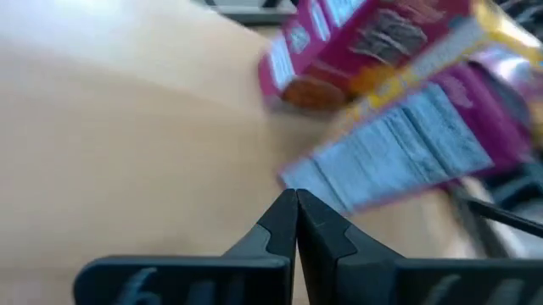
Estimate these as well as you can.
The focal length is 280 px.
The magenta boxes at x=424, y=145 is how far from the spot at pixel x=277, y=168? Answer in a sentence. distance from the spot at pixel x=277, y=168 to the magenta boxes at x=424, y=145 is roughly 9.5 centimetres
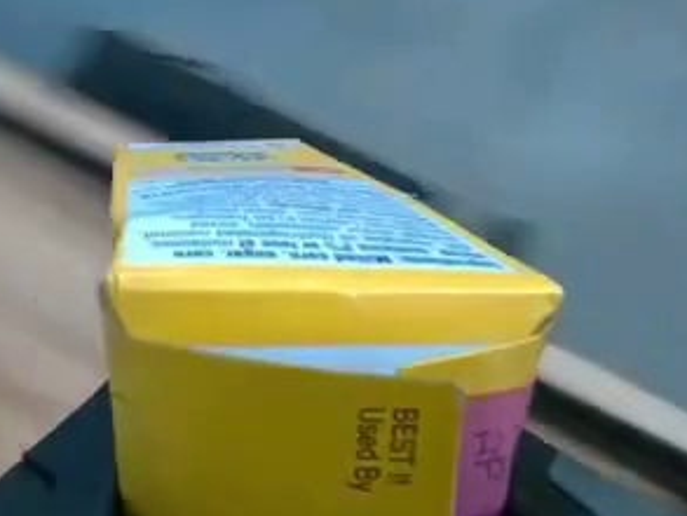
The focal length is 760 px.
The yellow cereal box at x=310, y=418 is how far from the spot at pixel x=667, y=73? Answer in a sentence. distance from the spot at pixel x=667, y=73 to the yellow cereal box at x=310, y=418 is roughly 82.4 centimetres
